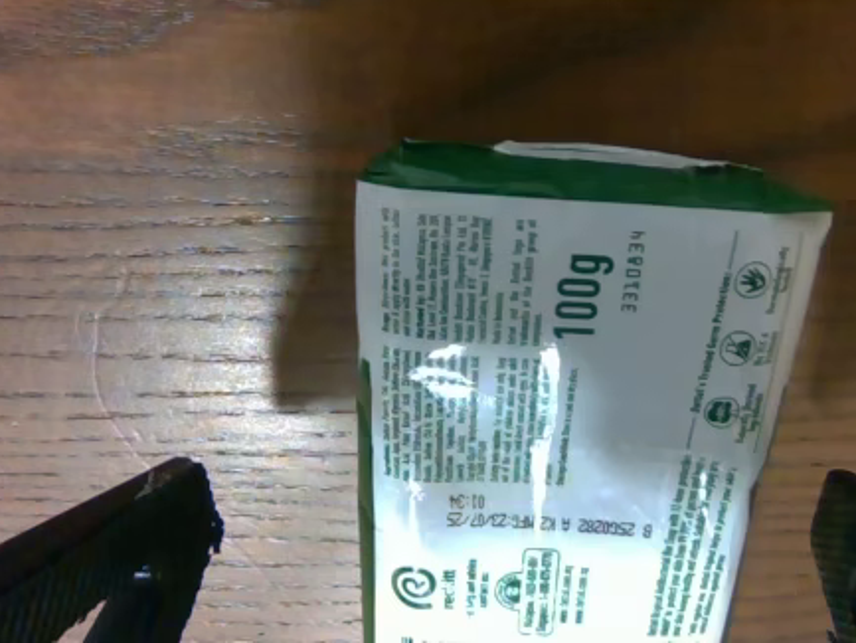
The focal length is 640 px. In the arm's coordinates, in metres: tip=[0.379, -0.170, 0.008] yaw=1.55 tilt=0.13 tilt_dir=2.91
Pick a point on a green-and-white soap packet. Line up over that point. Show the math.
Green-and-white soap packet: at (568, 424)
Spot straight below the gripper: (502, 519)
Gap right in the picture ≈ 0.009 m
Gap up in the picture ≈ 0.021 m
Picture right, in the arm's axes = (cos(yaw), sin(yaw)) = (cos(1.55), sin(1.55)) = (0.021, 1.000)
Picture up, in the arm's axes = (-sin(yaw), cos(yaw)) = (-1.000, 0.021)
Move = gap right × picture right + gap up × picture up = 0.009 × (0.021, 1.000) + 0.021 × (-1.000, 0.021) = (-0.021, 0.009) m
New position = tip + move = (0.379, -0.170) + (-0.021, 0.009) = (0.358, -0.161) m
Length of the move = √((-0.021)² + 0.009²) = 0.023 m
Already lined up (within 0.02 m)? 0.023 ≥ 0.02, so no
